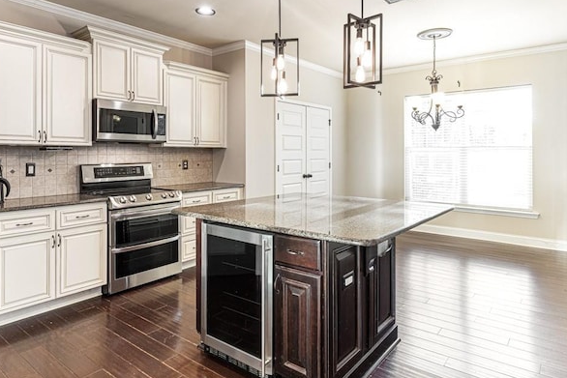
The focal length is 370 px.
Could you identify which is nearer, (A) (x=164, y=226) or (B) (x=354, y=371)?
(B) (x=354, y=371)

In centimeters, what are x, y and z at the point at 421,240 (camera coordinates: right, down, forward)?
(213, 79, 582)

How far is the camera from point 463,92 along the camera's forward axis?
5824 mm

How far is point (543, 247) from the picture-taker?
5292 mm

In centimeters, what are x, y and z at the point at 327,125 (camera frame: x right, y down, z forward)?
(77, -112, 655)

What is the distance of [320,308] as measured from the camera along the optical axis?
1.96 metres

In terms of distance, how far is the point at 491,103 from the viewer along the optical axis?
5.66 metres

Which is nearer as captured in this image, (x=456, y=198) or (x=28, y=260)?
(x=28, y=260)

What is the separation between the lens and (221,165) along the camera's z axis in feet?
17.0

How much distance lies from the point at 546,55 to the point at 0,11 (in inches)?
253

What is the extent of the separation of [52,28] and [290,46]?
283 centimetres

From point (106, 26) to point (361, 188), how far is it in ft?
15.8

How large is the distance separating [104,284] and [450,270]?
3.70 m

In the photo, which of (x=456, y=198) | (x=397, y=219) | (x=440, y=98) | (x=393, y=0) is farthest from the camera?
(x=456, y=198)

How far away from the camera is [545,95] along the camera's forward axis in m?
5.20

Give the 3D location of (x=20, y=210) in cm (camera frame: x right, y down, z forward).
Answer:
(-205, 17, 291)

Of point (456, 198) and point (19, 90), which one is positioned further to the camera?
point (456, 198)

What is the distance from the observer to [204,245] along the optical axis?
247 centimetres

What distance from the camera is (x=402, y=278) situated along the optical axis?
405cm

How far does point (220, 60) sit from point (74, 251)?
3125 mm

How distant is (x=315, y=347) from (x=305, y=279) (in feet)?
1.17

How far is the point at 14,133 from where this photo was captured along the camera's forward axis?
3.11 m

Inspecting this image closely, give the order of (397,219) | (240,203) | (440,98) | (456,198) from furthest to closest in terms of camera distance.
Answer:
(456,198)
(440,98)
(240,203)
(397,219)
